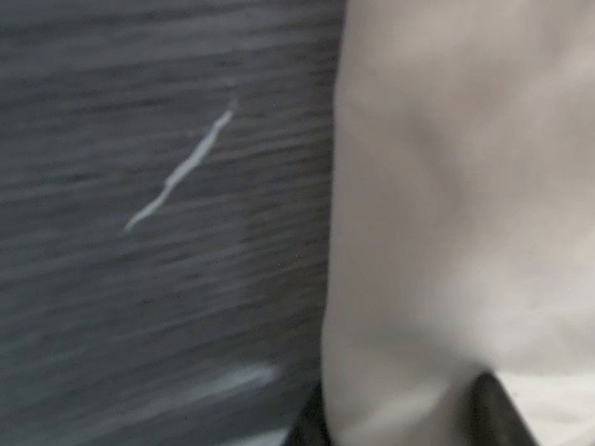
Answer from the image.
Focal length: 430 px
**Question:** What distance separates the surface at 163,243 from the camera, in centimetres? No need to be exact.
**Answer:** Roughly 8 cm.

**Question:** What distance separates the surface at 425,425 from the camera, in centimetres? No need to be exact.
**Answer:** Roughly 8 cm.

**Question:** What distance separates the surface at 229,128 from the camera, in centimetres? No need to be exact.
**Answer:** Roughly 7 cm.

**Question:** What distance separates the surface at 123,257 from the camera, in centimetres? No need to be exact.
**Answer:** Roughly 8 cm.

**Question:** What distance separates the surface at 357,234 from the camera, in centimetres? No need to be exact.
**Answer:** Roughly 8 cm.

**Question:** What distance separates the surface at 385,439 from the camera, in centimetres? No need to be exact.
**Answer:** Roughly 8 cm.

